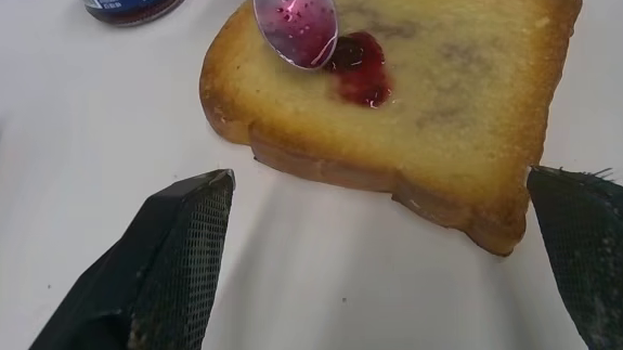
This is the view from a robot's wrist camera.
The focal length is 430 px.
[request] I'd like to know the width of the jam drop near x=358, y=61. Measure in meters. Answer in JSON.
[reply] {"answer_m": 0.017}
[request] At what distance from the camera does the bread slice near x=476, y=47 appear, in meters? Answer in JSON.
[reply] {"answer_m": 0.152}
